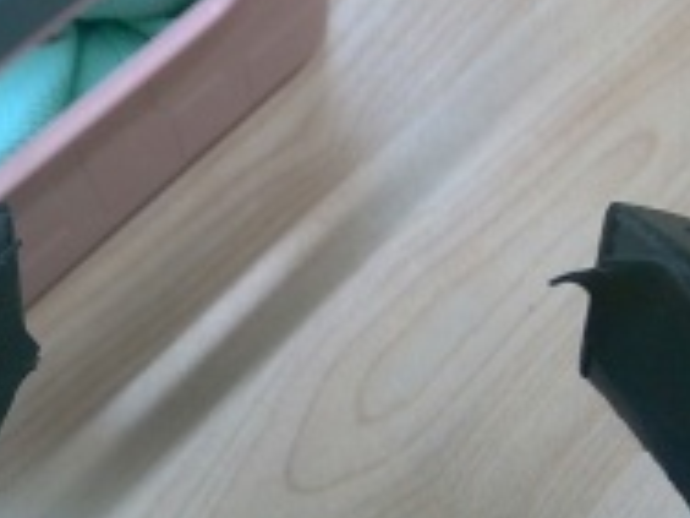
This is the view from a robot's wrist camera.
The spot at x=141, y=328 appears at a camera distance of 7.4 inches.
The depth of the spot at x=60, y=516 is 6.6 inches.
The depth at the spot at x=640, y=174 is 8.2 inches.
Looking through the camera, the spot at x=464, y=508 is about 6.7 inches away.
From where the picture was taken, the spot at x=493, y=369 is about 7.2 inches away.
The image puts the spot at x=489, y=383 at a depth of 7.2 inches.
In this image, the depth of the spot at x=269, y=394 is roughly 7.1 inches.
